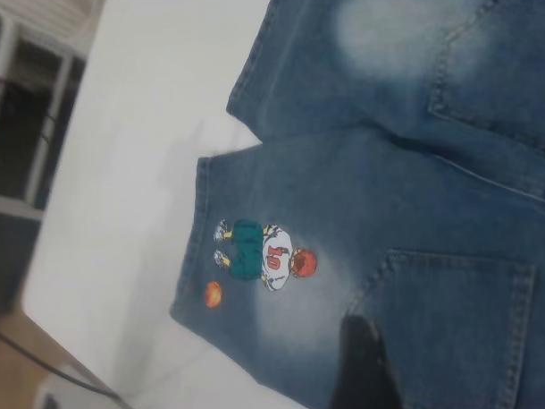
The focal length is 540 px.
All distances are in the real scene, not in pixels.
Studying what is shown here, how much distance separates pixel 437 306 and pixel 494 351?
1.90 inches

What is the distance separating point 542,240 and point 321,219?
7.42 inches

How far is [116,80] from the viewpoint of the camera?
2.739ft

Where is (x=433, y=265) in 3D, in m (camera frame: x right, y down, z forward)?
(0.117, 0.044, 0.395)

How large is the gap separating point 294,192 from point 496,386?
0.241 m

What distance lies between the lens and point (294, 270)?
0.501 m

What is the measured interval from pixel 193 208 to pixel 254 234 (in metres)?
0.125

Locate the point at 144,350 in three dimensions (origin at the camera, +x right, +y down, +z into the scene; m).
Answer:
(-0.154, 0.175, 0.655)

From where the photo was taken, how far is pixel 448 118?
0.411m

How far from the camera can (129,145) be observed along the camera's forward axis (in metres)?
0.772

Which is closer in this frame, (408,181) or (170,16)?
(408,181)

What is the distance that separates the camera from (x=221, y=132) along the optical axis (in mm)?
647

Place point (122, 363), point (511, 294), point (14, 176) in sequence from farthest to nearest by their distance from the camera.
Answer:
1. point (14, 176)
2. point (122, 363)
3. point (511, 294)

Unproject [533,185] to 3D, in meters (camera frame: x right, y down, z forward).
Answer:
(0.168, -0.012, 0.352)

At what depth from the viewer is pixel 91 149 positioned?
2.763 ft

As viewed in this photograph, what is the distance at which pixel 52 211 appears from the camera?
888 millimetres

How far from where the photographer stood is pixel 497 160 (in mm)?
376

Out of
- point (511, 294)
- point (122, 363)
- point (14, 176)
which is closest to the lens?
point (511, 294)

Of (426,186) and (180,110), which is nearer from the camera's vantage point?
(426,186)

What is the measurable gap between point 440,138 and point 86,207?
57.4cm

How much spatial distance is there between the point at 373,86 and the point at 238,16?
0.262 m

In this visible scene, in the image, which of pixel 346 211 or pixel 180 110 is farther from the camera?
pixel 180 110

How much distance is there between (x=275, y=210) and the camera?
1.743 feet
